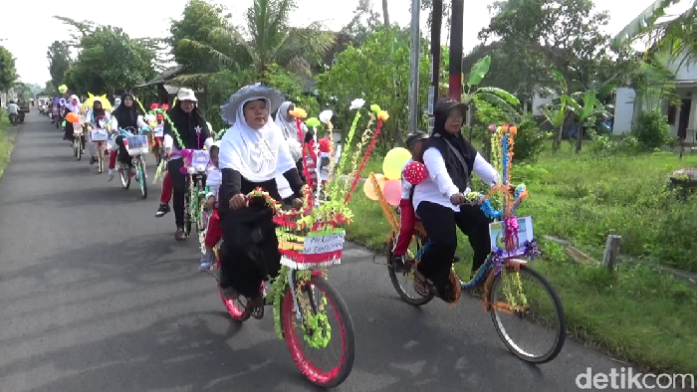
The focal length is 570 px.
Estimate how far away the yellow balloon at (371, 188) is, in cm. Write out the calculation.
Edge pixels: (379, 173), (370, 199)
Real size ≈ 25.9 cm
Size in pixels = √((379 - 370)² + (199 - 173)²) = 28 px
Distance from the camera = focal length × real size / size in pixels = 570 × 25.9 / 28 = 527.2 cm
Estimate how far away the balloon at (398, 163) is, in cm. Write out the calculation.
Edge pixels: (403, 147), (386, 177)
Real size ≈ 32.0 cm
Size in pixels = √((403 - 386)² + (177 - 147)²) = 34 px
Distance from the camera = focal length × real size / size in pixels = 570 × 32.0 / 34 = 536.5 cm
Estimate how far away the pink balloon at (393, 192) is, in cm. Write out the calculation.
Edge pixels: (392, 179), (392, 205)
Real size ≈ 23.8 cm
Size in pixels = 205 - 179 = 26 px
Distance from the camera = focal length × real size / size in pixels = 570 × 23.8 / 26 = 521.8 cm
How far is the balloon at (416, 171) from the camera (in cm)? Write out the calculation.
Edge pixels: (402, 173), (428, 173)
Real size ≈ 20.0 cm
Size in pixels = 428 - 402 = 26 px
Distance from the camera = focal length × real size / size in pixels = 570 × 20.0 / 26 = 438.5 cm
